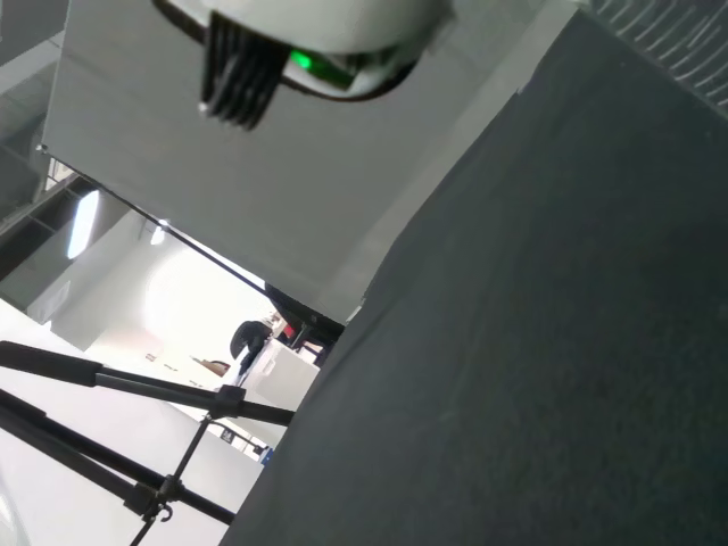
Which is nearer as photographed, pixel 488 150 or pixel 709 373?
pixel 709 373

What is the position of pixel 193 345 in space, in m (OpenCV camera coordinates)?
(-1.689, 0.695, 6.790)

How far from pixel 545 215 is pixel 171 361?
666.2 centimetres

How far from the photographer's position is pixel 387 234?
2100 millimetres

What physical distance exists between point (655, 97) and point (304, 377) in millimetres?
2561

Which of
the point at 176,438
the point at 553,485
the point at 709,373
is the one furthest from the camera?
the point at 176,438

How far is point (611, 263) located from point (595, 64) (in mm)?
298

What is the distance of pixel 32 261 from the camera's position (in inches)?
259.64

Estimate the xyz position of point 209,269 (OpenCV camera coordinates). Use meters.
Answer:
(-1.627, -0.053, 7.193)

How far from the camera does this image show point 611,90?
0.40 m

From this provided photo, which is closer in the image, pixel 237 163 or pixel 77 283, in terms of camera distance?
pixel 237 163

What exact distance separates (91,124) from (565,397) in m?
2.09

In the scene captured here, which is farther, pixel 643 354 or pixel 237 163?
pixel 237 163

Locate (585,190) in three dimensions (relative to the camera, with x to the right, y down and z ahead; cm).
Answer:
(10.0, -3.8, 31.9)

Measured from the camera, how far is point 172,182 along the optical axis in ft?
7.00

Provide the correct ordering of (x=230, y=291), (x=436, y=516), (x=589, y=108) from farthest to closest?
(x=230, y=291)
(x=589, y=108)
(x=436, y=516)

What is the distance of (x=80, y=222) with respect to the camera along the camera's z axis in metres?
6.82

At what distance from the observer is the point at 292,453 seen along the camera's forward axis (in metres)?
0.63

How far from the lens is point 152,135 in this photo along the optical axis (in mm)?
2026

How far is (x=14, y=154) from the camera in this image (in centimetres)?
582.0

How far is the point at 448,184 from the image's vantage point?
2.761ft

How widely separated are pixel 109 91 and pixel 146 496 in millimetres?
1375

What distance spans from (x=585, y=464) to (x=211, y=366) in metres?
6.80
